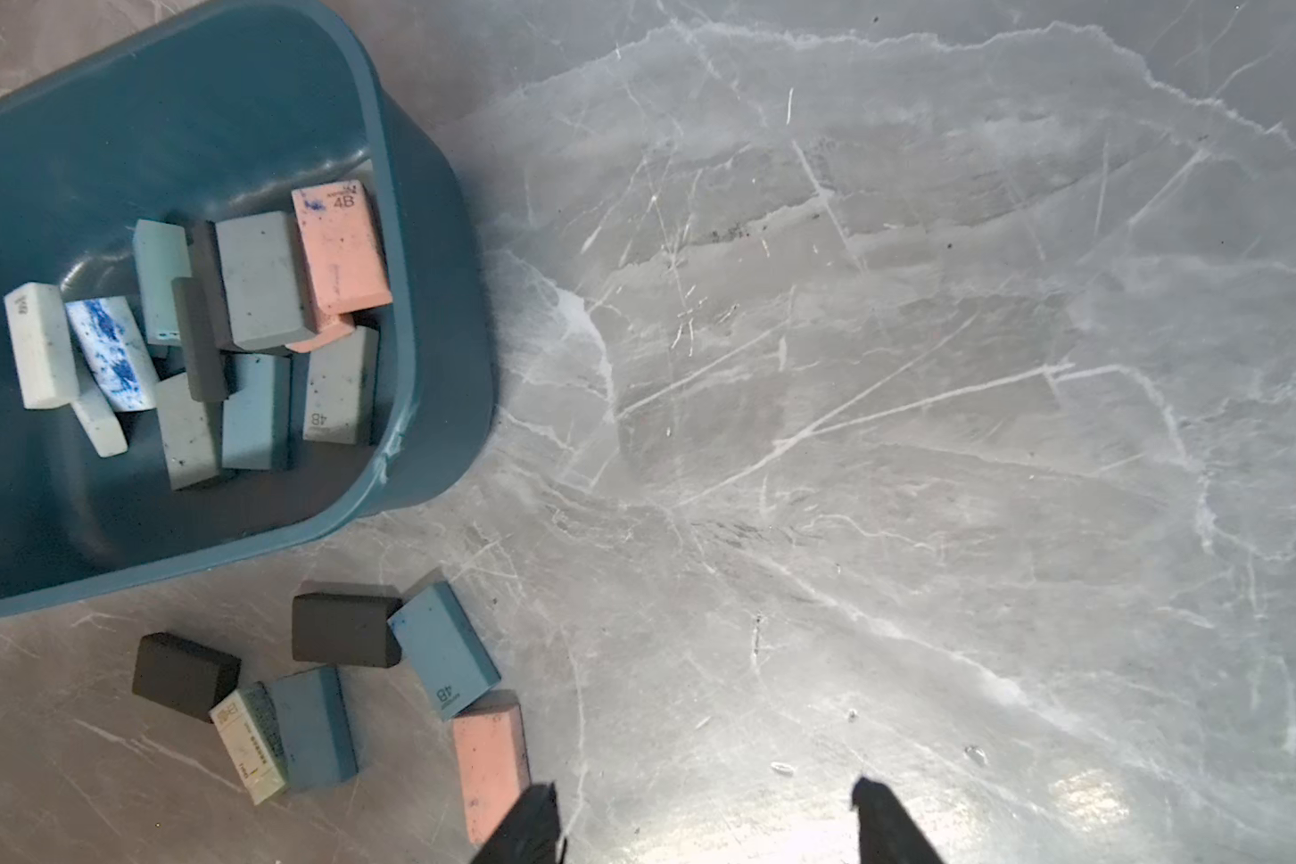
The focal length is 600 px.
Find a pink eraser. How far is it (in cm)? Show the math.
Position in the image: (348, 275)
Edges: (328, 184), (356, 310)
Size in the image = sqrt((356 - 328)**2 + (310 - 184)**2) = 129 px
Real size ~ 4.7 cm
Depth = focal length * real size / size in the image = 600 * 4.7 / 129 = 21.9 cm
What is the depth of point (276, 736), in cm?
25.3
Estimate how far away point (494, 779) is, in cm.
22.6
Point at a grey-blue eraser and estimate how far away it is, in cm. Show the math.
Position in the image: (449, 661)
Edges: (412, 596), (474, 700)
Size in the image = sqrt((474 - 412)**2 + (700 - 596)**2) = 121 px
Real size ~ 4.5 cm
Depth = focal length * real size / size in the image = 600 * 4.5 / 121 = 22.3 cm
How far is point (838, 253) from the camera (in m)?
0.21
